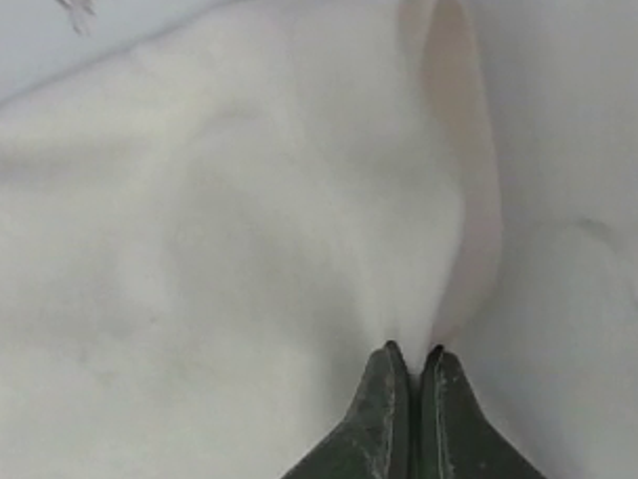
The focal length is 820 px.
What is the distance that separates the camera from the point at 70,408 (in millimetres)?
170

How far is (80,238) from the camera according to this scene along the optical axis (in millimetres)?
165

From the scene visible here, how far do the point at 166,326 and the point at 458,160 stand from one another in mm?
65

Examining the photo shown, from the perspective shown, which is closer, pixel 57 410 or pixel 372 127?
pixel 372 127

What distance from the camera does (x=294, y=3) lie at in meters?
0.152

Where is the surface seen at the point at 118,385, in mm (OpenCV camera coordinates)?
(-39, 29, 167)

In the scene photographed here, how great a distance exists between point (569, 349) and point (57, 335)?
9.9 centimetres

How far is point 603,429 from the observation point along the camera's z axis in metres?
0.147

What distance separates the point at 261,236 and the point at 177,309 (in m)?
0.022

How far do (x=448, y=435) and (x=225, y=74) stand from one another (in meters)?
0.083

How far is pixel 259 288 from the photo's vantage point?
0.514ft

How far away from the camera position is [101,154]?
0.535ft

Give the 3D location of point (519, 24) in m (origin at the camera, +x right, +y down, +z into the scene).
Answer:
(0.036, -0.038, 0.143)

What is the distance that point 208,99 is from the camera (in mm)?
156

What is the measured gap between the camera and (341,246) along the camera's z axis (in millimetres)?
151

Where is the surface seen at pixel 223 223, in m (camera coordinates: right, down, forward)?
(-0.017, -0.003, 0.157)

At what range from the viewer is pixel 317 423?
0.157 m

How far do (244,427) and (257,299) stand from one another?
0.026 meters

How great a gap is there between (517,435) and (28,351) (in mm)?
97

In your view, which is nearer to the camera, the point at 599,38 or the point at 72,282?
the point at 599,38
